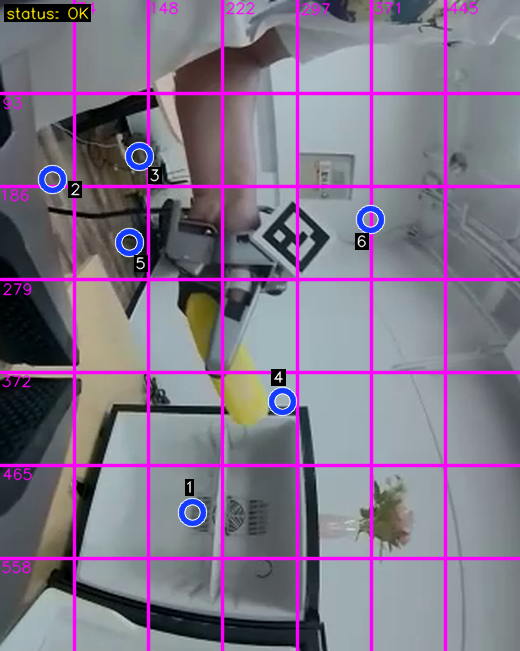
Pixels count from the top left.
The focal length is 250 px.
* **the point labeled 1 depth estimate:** 0.51 meters.
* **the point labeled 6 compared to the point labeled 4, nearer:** The point labeled 4.
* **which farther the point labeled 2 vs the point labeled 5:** The point labeled 5.
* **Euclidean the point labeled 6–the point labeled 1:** 3.19 meters.
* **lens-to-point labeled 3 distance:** 1.96 meters.
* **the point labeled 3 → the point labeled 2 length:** 1.06 meters.
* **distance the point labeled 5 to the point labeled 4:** 2.00 meters.
